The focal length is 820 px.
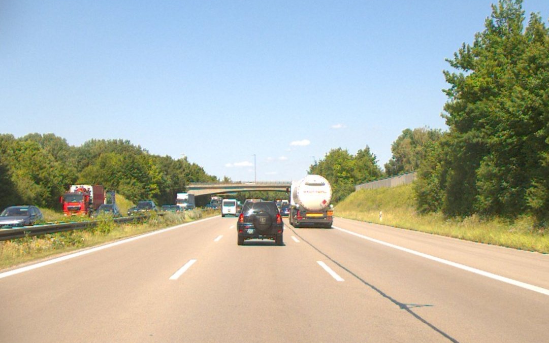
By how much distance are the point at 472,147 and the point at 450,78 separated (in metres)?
5.17

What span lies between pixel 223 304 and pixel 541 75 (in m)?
31.1

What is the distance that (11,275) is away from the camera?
57.6 ft

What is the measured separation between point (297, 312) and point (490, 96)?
42.4 metres

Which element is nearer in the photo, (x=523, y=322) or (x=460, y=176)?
(x=523, y=322)

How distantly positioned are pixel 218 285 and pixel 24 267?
6292mm

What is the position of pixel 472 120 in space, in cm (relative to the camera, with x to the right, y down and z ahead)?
(1323, -326, 5522)

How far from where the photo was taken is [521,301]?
13.4m

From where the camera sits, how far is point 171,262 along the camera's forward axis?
70.5 ft

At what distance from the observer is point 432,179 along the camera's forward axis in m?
65.3

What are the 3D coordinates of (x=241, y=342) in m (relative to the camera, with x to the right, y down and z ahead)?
(-0.37, 1.81, 9.03)

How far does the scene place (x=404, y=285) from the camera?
15811mm

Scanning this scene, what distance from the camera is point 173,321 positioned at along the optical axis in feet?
35.3

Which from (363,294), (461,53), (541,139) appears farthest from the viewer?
(461,53)

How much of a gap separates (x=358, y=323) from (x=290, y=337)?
1.63 m

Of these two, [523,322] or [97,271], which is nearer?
[523,322]

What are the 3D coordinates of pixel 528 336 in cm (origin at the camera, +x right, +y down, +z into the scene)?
(302, 187, 972)

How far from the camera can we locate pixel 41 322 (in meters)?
10.5

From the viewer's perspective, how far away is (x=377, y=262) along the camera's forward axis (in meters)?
22.4

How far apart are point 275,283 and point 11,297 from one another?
505 cm

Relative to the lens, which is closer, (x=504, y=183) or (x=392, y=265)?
(x=392, y=265)

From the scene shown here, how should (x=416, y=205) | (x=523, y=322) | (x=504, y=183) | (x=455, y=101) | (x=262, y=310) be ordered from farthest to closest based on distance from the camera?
(x=416, y=205) → (x=455, y=101) → (x=504, y=183) → (x=262, y=310) → (x=523, y=322)

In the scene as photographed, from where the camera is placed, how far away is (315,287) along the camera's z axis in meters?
15.3
